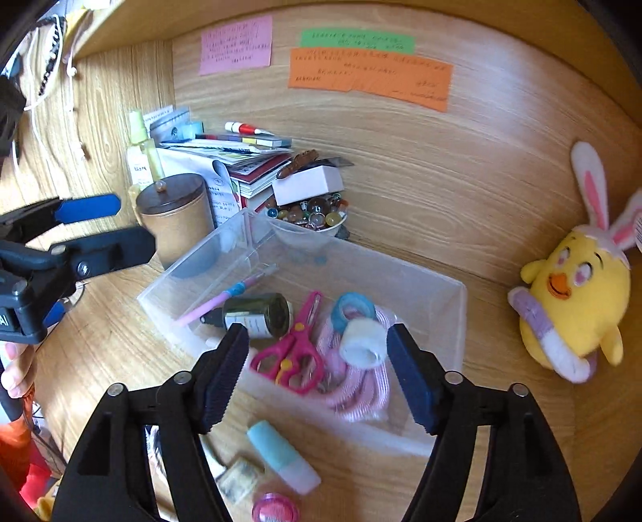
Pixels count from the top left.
(1) Can you tell how far the spot at pixel (321, 331) is from the camera (inches)? Answer in a sentence.
Solution: As far as I can tell, the spot at pixel (321, 331) is 8.6 in from the camera.
(2) Camera distance of the spot at pixel (418, 204) (inches)? Answer in a sentence.
Solution: The picture puts the spot at pixel (418, 204) at a depth of 12.1 in.
(3) The spot at pixel (415, 238) is how far from the camera (inches)? Answer in a sentence.
Solution: In camera coordinates, the spot at pixel (415, 238) has a depth of 13.4 in.
(4) Give me the depth of the spot at pixel (509, 200). (Unit: inches) Answer in a sentence.
Solution: In camera coordinates, the spot at pixel (509, 200) has a depth of 9.4 in.
(5) Need depth of the spot at pixel (206, 414) from the camera. (Unit: inches) Answer in a sentence.
Solution: The camera is separated from the spot at pixel (206, 414) by 2.4 in.
(6) Which one is less deep in the scene, the spot at pixel (129, 283) or the spot at pixel (289, 412)? Answer in a sentence.
Solution: Of the spot at pixel (129, 283) and the spot at pixel (289, 412), the shallower in depth is the spot at pixel (289, 412).
(7) Estimate the true distance between the spot at pixel (289, 412) and the spot at pixel (418, 204). (Unit: inches) Answer in a sentence.
Solution: The straight-line distance between the spot at pixel (289, 412) and the spot at pixel (418, 204) is 11.4 in.
(8) Could you work out the distance between the spot at pixel (321, 331) and the spot at pixel (415, 238) (inches)? Answer in a sentence.
Solution: The vector from the spot at pixel (321, 331) to the spot at pixel (415, 238) has a length of 8.2 in.
